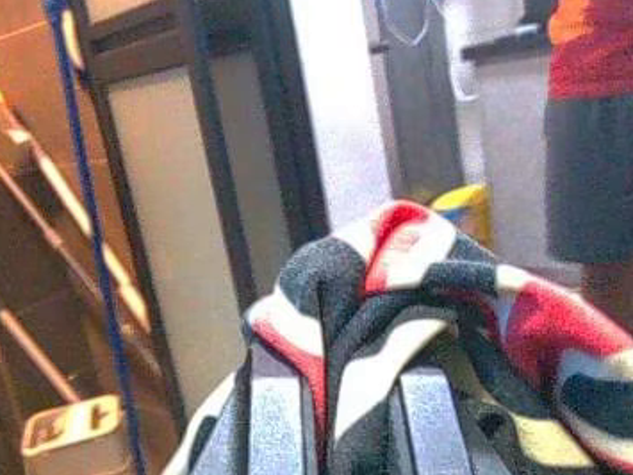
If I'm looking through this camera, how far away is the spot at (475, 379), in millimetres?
101mm
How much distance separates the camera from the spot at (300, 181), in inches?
42.2in
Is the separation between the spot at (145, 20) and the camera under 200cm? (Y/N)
Y
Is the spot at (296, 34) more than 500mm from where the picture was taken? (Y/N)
Y
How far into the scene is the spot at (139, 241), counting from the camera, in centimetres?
116.2cm
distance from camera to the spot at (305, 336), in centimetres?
9.4cm
